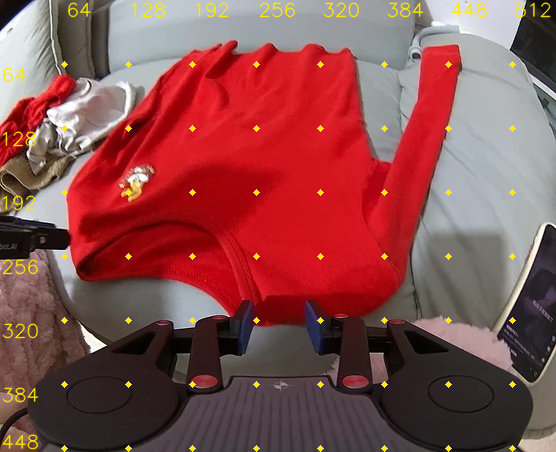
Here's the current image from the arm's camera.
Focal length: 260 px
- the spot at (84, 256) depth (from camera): 21.2 centimetres
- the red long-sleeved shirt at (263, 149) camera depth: 30.4 centimetres
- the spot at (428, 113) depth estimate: 27.9 centimetres
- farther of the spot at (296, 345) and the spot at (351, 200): the spot at (351, 200)
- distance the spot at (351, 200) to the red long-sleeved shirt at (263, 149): 12.5 centimetres
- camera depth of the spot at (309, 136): 31.9 centimetres
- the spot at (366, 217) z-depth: 25.5 centimetres
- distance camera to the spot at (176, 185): 26.5 centimetres
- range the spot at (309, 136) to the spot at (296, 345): 25.4 centimetres
